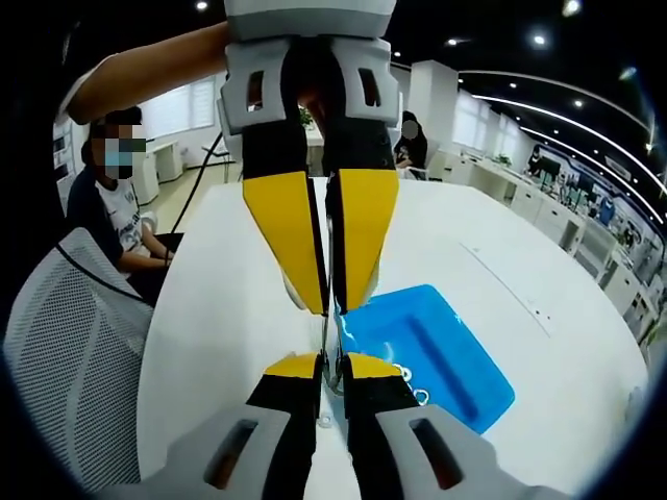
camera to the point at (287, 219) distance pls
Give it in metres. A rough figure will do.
roughly 0.06 metres
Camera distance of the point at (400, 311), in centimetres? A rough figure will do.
roughly 24 centimetres
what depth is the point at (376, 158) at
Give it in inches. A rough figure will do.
roughly 3 inches
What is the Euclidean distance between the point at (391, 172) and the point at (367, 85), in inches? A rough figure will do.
roughly 2 inches
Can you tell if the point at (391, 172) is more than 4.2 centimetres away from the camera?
yes
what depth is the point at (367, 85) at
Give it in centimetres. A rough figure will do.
roughly 7 centimetres
